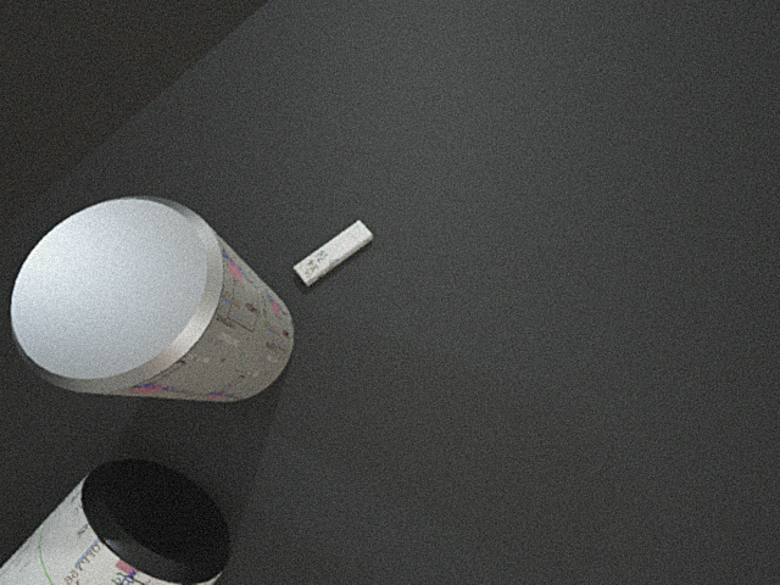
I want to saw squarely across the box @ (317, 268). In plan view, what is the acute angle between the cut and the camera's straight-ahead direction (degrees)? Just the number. 39
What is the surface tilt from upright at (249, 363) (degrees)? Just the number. 0
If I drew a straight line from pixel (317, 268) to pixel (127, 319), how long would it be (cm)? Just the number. 12.6
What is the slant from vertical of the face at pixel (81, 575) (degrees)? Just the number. 88
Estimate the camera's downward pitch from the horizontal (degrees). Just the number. 72
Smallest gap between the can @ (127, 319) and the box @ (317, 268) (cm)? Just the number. 1.9
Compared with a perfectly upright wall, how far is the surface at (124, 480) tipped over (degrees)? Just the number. 0
